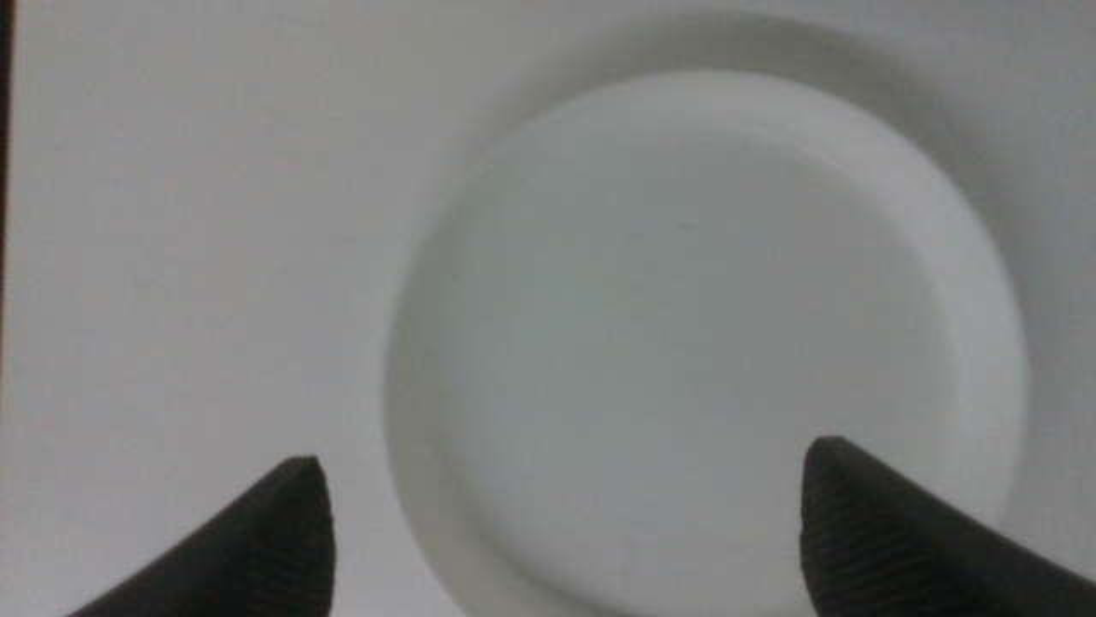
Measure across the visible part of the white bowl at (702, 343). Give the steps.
Actual span ≈ 18.3 cm
Edges: (391, 344), (1023, 344)
Span in pixels = 1023 - 391 = 632 px
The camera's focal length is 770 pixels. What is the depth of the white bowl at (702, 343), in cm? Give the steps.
Depth = focal length × actual span / span in pixels = 770 × 18.3 / 632 = 22.3 cm
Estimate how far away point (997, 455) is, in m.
0.24
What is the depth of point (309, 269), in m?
0.23
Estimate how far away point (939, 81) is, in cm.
22.9
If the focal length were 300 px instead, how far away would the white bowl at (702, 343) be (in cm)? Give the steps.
Depth = focal length × actual span / span in pixels = 300 × 18.3 / 632 = 8.7 cm
